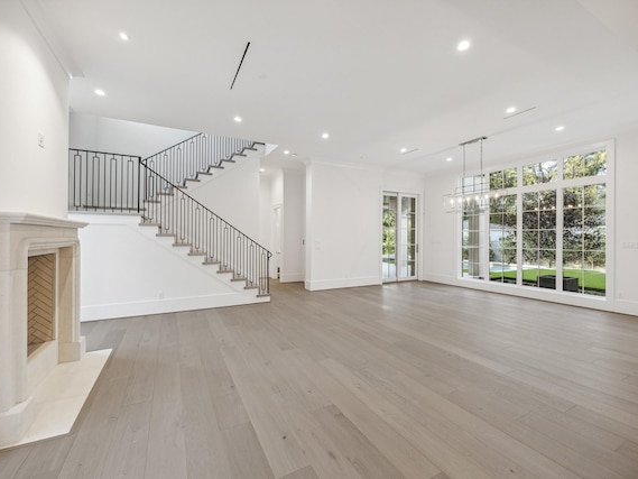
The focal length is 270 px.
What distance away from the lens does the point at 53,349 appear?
259cm

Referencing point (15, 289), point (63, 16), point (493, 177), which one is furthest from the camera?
point (493, 177)

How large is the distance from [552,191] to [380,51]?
5818mm

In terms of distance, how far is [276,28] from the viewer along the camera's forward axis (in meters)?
2.59

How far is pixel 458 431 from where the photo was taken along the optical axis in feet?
6.33

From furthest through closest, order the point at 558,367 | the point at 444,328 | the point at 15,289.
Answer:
the point at 444,328, the point at 558,367, the point at 15,289

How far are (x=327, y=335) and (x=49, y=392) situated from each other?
2942mm

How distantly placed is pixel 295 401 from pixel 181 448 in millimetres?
890

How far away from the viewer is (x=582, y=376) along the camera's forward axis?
280 centimetres

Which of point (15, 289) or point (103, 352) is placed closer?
point (15, 289)

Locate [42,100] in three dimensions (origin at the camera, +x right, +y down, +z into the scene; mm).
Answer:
(-2650, -1328, 2395)

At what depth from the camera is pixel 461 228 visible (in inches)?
319

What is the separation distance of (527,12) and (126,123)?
814 cm

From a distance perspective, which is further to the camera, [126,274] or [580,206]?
[580,206]

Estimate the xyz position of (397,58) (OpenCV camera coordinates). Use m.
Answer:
(0.88, -2.06, 3.07)

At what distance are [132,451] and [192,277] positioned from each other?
11.9 ft

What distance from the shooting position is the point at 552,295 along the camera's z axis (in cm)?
614

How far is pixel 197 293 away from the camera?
16.5 feet

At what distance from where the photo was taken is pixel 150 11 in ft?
7.74

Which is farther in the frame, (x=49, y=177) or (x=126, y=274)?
(x=126, y=274)

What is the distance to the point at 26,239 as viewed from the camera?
186 cm

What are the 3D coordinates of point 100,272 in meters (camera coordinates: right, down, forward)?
(-3.65, 0.54, 4.22)

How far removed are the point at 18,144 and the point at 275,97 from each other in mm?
2877
